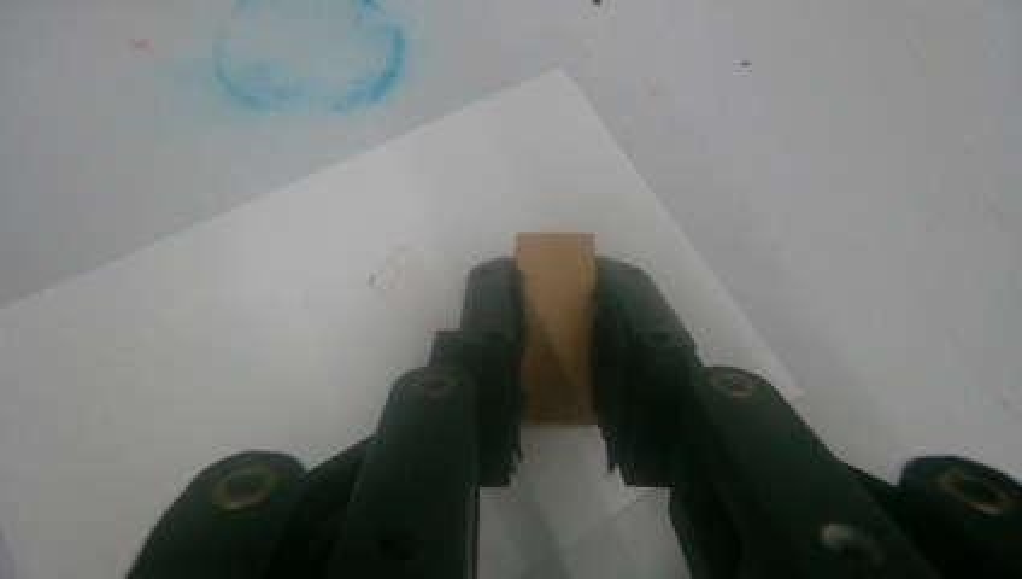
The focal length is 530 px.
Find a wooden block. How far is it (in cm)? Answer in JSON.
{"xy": [555, 256], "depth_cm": 9.6}
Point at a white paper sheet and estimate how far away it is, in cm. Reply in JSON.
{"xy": [227, 343], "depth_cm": 11.0}
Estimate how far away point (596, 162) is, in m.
0.132
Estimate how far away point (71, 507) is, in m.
0.098
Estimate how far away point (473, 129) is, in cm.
13.2
